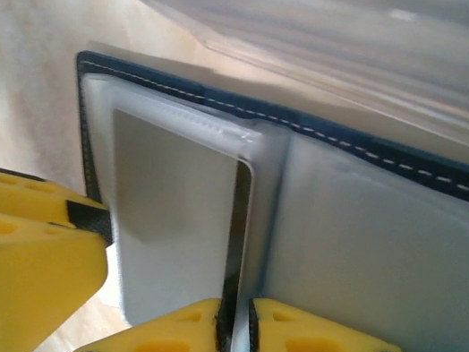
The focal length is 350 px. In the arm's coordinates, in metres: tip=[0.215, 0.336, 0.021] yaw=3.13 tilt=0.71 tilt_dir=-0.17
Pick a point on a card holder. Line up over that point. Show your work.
Card holder: pixel (390, 240)
Going straight down, the gripper lands at: (238, 315)
Error right in the picture: about 0.034 m
Error up in the picture: about 0.035 m
Picture right, in the arm's axes = (cos(yaw), sin(yaw)) = (cos(3.13), sin(3.13)) = (-1.000, 0.012)
Picture up, in the arm's axes = (-sin(yaw), cos(yaw)) = (-0.012, -1.000)
Move = error right * picture right + error up * picture up = 0.034 * (-1.000, 0.012) + 0.035 * (-0.012, -1.000) = (-0.034, -0.035) m
New position = tip + move = (0.215, 0.336) + (-0.034, -0.035) = (0.181, 0.301) m
Length of the move = sqrt((-0.034)^2 + (-0.035)^2) = 0.049 m
Lined up before moving (within 0.02 m)? 0.049 >= 0.02, so no
